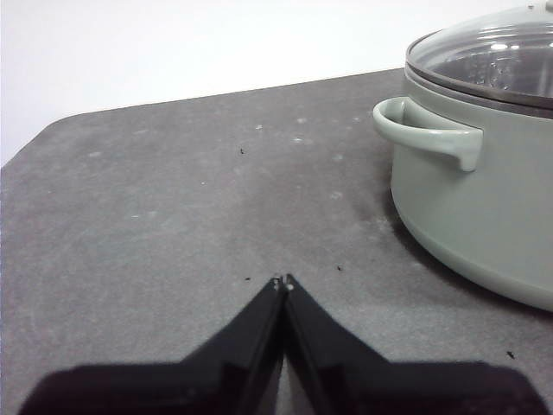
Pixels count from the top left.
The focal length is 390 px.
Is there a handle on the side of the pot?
Yes, there is.
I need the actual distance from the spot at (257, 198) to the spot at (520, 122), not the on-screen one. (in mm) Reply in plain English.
A string stretched from the spot at (257, 198) to the spot at (520, 122) would measure 260 mm.
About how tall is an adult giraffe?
Around 4.5 to 5.5 metres
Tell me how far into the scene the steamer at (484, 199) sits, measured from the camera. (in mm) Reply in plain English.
The steamer at (484, 199) lies at roughly 219 mm from the camera.
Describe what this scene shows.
A pale green pot with a glass lid sits on the right side of a dark grey surface. The rest of the surface is mostly empty apart from a few small dark specks, and the background is plain white. The dark, blurry tips of a gripper show at the bottom.
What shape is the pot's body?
Round, with curved sides
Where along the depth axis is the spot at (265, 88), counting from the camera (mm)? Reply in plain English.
Looking through the camera, the spot at (265, 88) is about 741 mm away.
